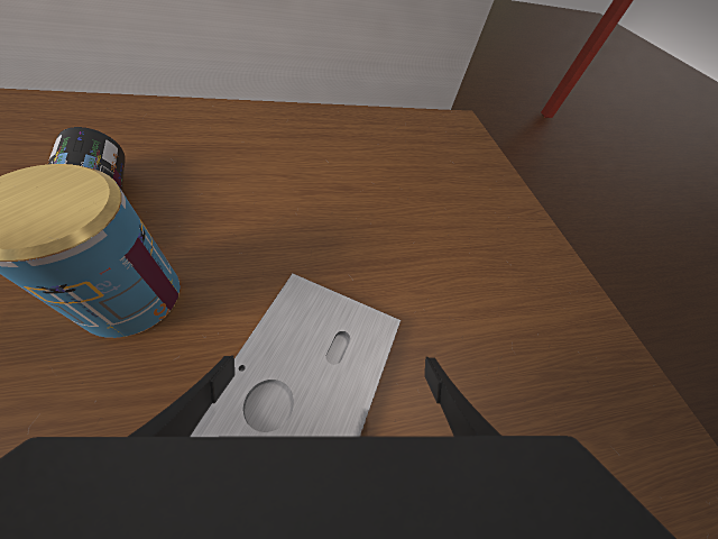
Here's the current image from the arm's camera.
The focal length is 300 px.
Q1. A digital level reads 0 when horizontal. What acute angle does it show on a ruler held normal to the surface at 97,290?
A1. Approx. 0 degrees.

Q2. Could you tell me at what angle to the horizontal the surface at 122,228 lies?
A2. Approx. 90 degrees.

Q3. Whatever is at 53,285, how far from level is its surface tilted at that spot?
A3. Approx. 90 degrees.

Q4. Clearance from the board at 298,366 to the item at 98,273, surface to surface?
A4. Approx. 71 mm.

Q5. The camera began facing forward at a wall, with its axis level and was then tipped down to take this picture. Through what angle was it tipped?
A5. Approx. 55 degrees.

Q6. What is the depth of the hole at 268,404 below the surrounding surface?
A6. Approx. 7 mm.

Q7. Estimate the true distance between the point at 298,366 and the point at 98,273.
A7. Approx. 142 mm.

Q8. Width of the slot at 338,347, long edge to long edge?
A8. Approx. 13 mm.

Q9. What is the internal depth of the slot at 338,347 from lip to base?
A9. Approx. 7 mm.

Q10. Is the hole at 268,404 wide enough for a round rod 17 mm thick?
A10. Yes.

